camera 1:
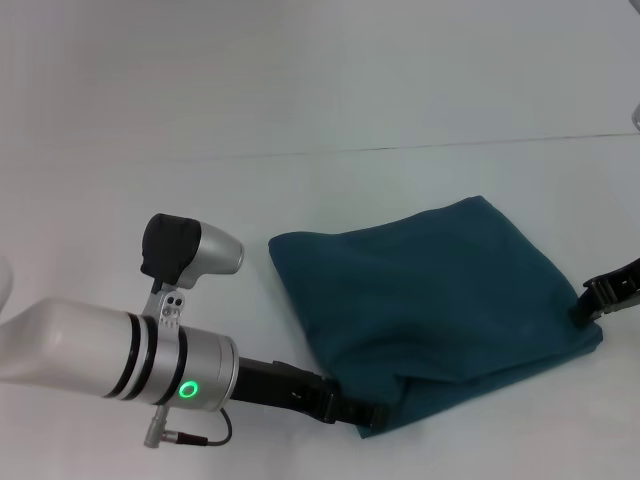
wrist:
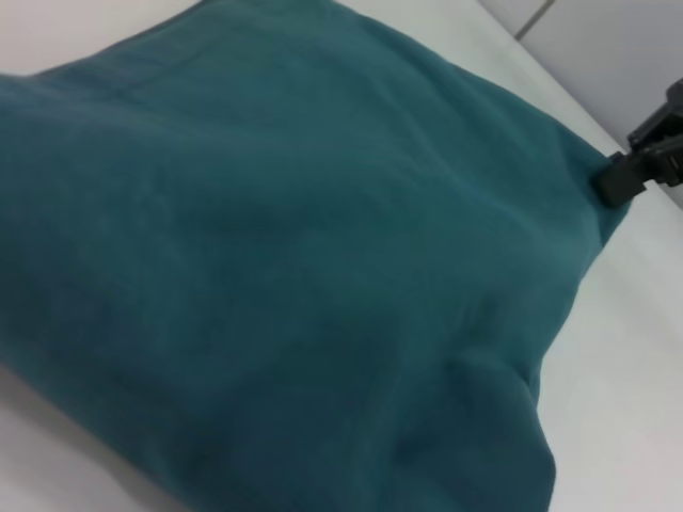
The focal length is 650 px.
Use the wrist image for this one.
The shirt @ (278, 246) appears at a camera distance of 0.250 meters.
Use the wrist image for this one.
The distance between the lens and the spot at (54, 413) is 0.176 meters.
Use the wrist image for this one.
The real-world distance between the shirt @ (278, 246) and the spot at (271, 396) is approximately 0.064 meters.
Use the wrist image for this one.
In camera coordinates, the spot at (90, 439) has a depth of 0.178 meters.
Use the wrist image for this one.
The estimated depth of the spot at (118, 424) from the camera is 0.183 meters.
